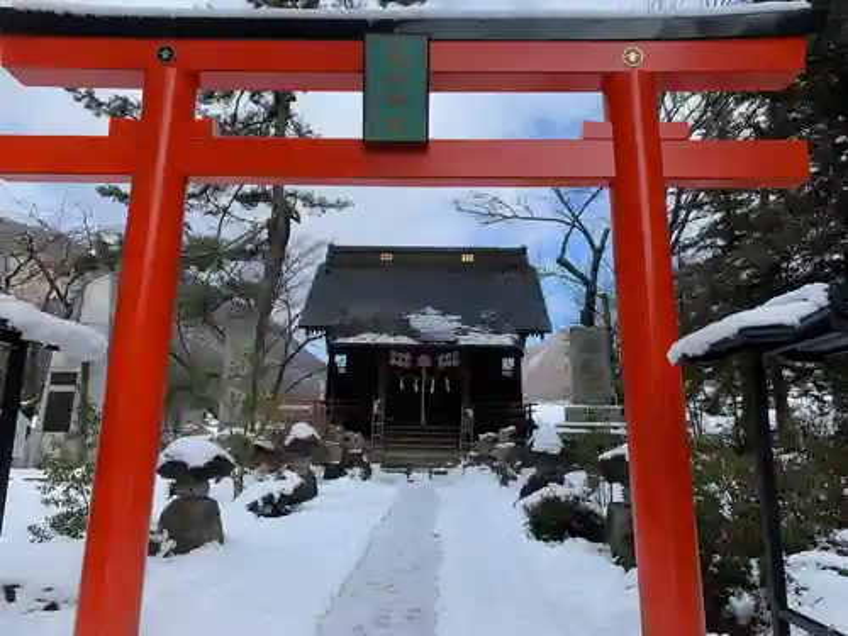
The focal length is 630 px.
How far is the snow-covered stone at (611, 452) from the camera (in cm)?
639.5
